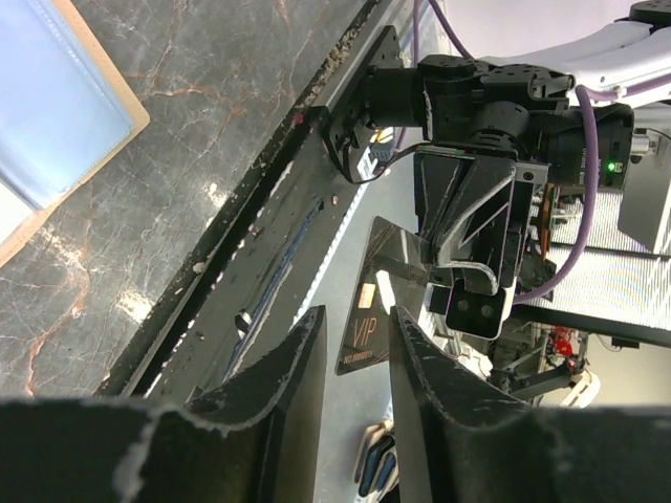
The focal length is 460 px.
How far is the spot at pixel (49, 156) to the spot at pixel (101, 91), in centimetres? 4.5
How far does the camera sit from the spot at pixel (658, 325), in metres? 3.672
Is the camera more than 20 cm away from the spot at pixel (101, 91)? Yes.
